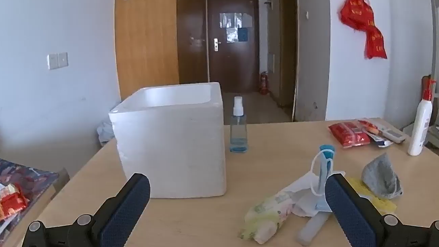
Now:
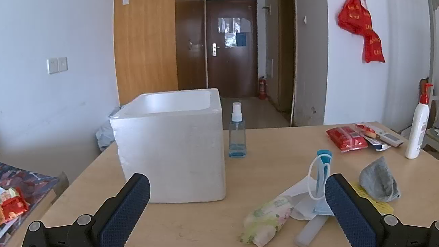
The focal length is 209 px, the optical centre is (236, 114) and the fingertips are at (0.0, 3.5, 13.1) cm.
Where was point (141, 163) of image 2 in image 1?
[139, 158]
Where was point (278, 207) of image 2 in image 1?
[280, 203]
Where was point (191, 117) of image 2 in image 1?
[191, 110]
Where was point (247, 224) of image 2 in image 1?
[248, 220]
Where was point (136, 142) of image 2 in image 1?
[135, 136]
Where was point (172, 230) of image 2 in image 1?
[171, 225]
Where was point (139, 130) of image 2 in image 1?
[138, 124]
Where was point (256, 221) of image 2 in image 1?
[257, 217]
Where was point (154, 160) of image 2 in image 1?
[153, 154]
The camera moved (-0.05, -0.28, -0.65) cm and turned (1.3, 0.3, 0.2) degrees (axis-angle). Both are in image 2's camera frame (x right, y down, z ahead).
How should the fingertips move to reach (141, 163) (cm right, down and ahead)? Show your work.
Same point in image 1: (139, 158)
Lens distortion: too large to triangulate
Depth by eye ≈ 29.5 cm
Right of the camera ≈ -14.9 cm
Down from the camera ≈ 7.7 cm
Offset = (right, down, depth) - fingertips = (-14.9, 7.7, 29.5) - (0.0, 3.5, 13.1) = (-14.9, 4.2, 16.4) cm
Is that point where the fingertips would close? no
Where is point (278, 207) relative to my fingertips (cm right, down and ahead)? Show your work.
Same point in image 1: (280, 203)
Lens distortion: too large to triangulate
Depth by eye ≈ 26.4 cm
Right of the camera ≈ 5.9 cm
Down from the camera ≈ 12.8 cm
Offset = (right, down, depth) - fingertips = (5.9, 12.8, 26.4) - (0.0, 3.5, 13.1) = (5.9, 9.3, 13.3) cm
Is that point where the fingertips would close? no
